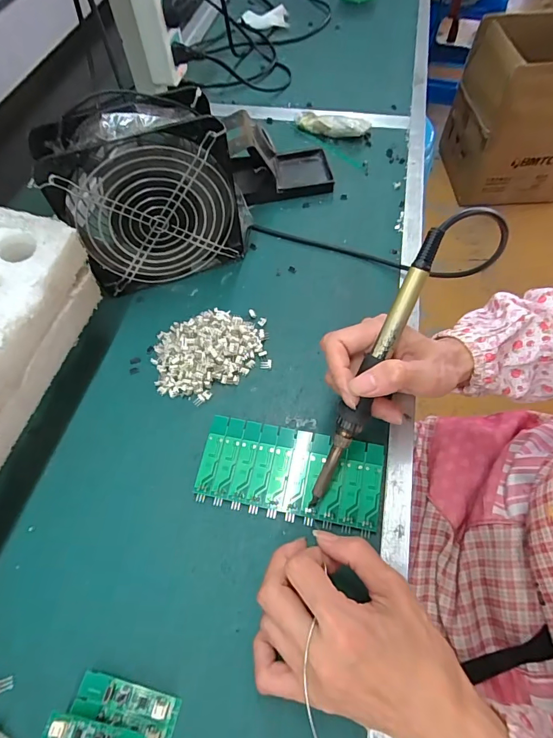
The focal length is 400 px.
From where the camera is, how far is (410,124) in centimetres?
54.6

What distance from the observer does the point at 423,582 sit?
1.339ft

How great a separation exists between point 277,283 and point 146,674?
1.108 feet

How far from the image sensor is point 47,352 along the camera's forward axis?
0.30 metres

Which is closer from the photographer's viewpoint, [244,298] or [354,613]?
[354,613]

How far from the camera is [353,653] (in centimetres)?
20.4

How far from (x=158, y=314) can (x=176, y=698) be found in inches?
12.06

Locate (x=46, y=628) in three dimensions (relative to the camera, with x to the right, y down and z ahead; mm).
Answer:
(-156, 176, 271)

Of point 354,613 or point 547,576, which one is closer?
point 354,613

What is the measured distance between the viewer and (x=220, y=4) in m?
0.61

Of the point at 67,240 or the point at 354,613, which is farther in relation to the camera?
the point at 67,240

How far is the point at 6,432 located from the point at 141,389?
0.357 feet

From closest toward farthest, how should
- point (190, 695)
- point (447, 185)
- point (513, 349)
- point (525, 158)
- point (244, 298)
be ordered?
point (190, 695) → point (513, 349) → point (244, 298) → point (525, 158) → point (447, 185)

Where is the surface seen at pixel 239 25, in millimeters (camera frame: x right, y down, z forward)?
(-63, -584, 678)

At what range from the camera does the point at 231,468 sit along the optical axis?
31.3 centimetres

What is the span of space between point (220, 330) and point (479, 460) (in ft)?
1.05

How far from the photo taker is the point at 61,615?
0.27m

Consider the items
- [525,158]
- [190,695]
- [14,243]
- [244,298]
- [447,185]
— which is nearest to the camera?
[190,695]

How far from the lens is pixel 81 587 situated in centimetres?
28.3

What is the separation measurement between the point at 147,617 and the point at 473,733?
0.20 metres

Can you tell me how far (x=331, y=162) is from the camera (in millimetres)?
503

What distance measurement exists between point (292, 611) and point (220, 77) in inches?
26.66

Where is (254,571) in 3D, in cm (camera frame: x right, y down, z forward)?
(-1.6, 14.6, 28.7)
